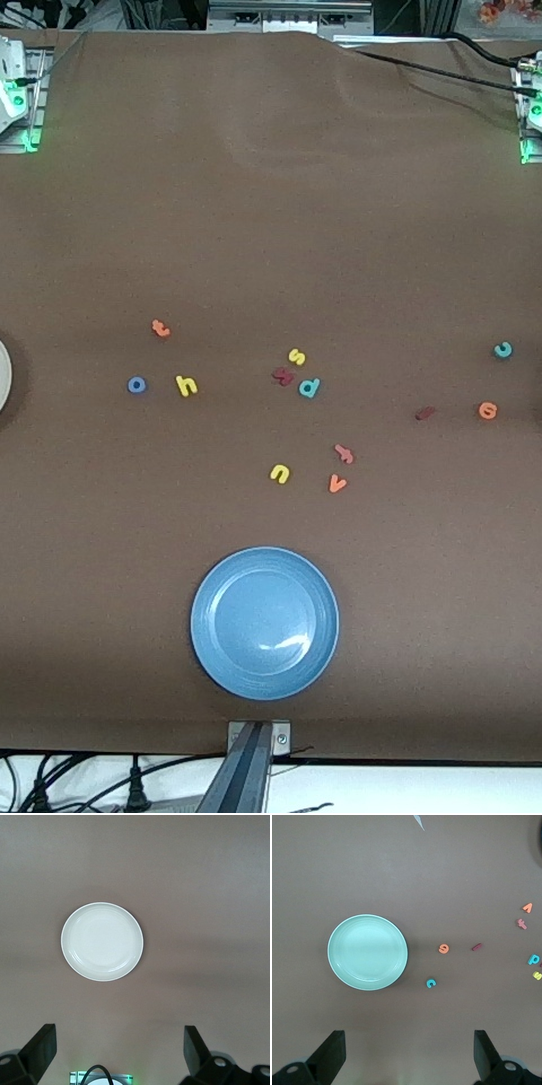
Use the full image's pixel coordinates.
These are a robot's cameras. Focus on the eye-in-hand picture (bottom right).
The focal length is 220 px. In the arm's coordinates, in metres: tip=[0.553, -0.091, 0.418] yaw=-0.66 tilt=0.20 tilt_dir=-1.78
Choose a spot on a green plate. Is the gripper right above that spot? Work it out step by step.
Green plate: at (367, 953)
Spot straight below the gripper: (405, 933)
Error right in the picture ≈ -0.101 m
Error up in the picture ≈ -0.047 m
Picture right, in the arm's axes = (cos(yaw), sin(yaw)) = (cos(-0.66), sin(-0.66)) = (0.790, -0.613)
Picture up, in the arm's axes = (-sin(yaw), cos(yaw)) = (0.613, 0.790)
Move = error right × picture right + error up × picture up = -0.101 × (0.790, -0.613) + (-0.047) × (0.613, 0.790) = (-0.109, 0.025) m
Goal = tip + move = (0.553, -0.091) + (-0.109, 0.025) = (0.444, -0.066) m
Distance to move = √((-0.109)² + 0.025²) = 0.112 m
Lined up (within 0.02 m)? 0.112 ≥ 0.02, so no
